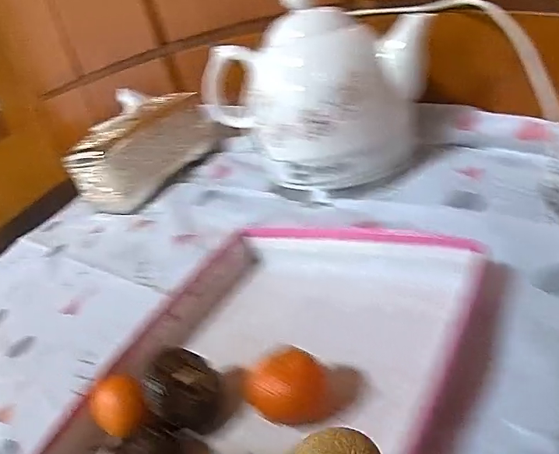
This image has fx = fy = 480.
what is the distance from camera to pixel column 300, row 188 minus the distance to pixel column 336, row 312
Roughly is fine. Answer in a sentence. Depth-wise, pixel column 300, row 188 exceeds pixel column 336, row 312 by 0.16 meters.
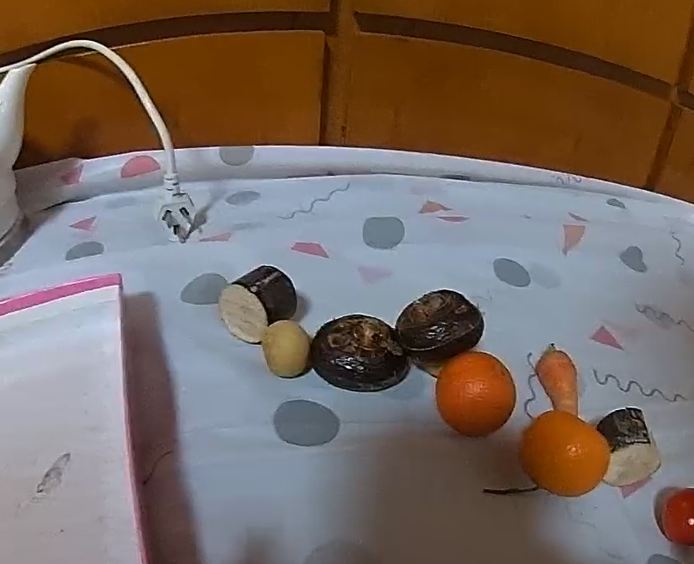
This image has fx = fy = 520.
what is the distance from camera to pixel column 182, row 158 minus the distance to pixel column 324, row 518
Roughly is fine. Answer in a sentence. Depth-wise, pixel column 182, row 158 exceeds pixel column 324, row 518 by 0.26 meters.
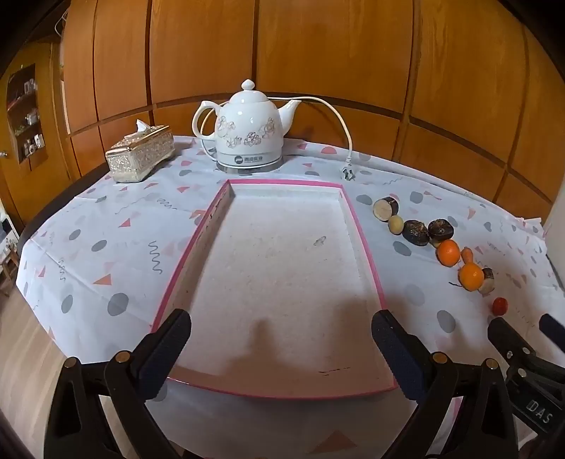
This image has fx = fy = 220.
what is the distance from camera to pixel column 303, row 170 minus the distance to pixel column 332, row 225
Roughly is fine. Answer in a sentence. Depth-wise, pixel column 303, row 170 exceeds pixel column 332, row 225 by 0.15 meters.
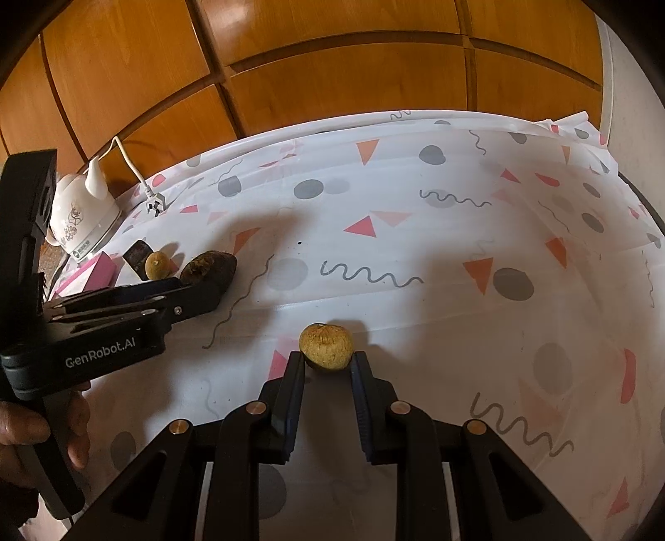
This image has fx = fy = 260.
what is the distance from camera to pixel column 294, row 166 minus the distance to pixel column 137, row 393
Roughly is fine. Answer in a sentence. Depth-wise, pixel column 294, row 166 exceeds pixel column 137, row 393 by 0.13 meters.
